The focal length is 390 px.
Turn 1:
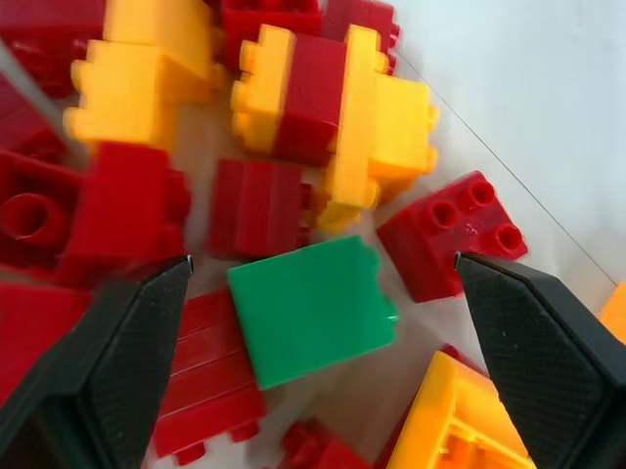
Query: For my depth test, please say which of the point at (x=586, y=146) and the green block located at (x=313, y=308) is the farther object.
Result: the point at (x=586, y=146)
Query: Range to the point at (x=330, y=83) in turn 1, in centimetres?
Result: approx. 10.7 cm
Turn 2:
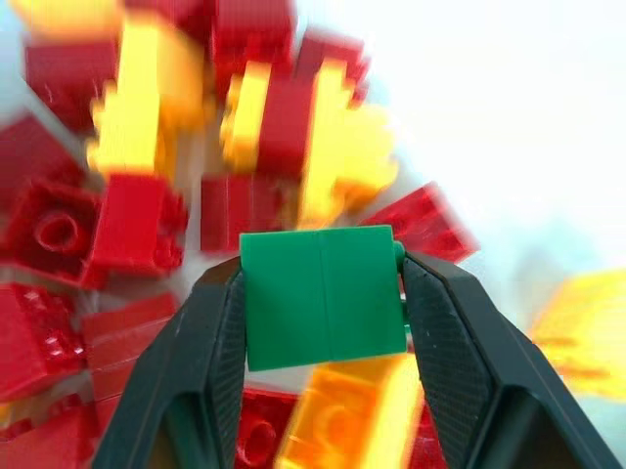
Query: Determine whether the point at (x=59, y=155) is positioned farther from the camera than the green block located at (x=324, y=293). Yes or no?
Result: yes
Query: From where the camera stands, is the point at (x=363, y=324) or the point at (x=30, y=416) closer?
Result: the point at (x=363, y=324)
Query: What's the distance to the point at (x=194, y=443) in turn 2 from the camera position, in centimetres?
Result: approx. 6.1 cm
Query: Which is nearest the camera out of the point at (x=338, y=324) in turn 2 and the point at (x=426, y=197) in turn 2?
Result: the point at (x=338, y=324) in turn 2
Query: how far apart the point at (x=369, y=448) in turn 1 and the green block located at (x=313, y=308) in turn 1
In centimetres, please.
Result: approx. 5.0 cm
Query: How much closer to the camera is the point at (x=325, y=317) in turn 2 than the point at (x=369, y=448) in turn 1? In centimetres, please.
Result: 2.3 cm
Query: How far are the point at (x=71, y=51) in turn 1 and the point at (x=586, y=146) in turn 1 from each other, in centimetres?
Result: approx. 18.7 cm
